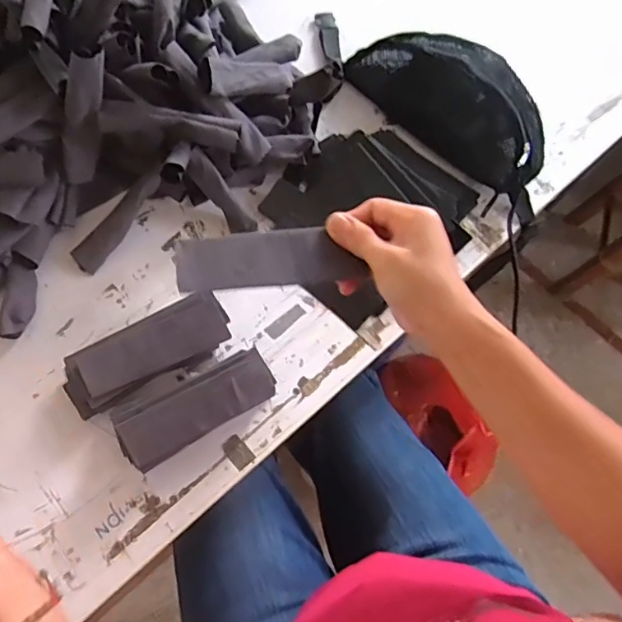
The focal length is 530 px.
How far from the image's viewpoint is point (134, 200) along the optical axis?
1.910 feet

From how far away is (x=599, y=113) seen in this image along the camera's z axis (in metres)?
0.789

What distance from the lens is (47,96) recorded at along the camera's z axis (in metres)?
0.514

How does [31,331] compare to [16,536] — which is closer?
[16,536]

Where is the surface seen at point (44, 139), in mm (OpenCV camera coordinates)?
(-289, -186, 543)

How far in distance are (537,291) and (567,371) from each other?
259 millimetres

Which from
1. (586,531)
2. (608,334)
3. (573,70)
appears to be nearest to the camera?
(586,531)

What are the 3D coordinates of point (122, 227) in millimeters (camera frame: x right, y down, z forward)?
(-218, -96, 583)

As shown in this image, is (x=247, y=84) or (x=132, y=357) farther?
(x=247, y=84)

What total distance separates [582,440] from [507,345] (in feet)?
0.264

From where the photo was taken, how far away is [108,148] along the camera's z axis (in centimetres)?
59.6

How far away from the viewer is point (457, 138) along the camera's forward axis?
69.5 centimetres

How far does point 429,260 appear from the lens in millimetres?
394

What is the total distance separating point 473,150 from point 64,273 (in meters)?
0.517

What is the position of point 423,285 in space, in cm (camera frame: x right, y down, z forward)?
(7.7, -1.8, 38.9)

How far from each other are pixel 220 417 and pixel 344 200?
0.974 ft

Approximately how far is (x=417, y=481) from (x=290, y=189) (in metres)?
0.374

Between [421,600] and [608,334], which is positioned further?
[608,334]

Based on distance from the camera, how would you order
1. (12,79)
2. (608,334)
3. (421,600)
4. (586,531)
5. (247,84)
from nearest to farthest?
1. (586,531)
2. (421,600)
3. (12,79)
4. (247,84)
5. (608,334)

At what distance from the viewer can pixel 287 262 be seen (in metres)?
0.416

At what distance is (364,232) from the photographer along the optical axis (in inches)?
16.19

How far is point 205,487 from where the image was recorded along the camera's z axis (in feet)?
1.657

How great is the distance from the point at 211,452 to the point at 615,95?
75.1 cm
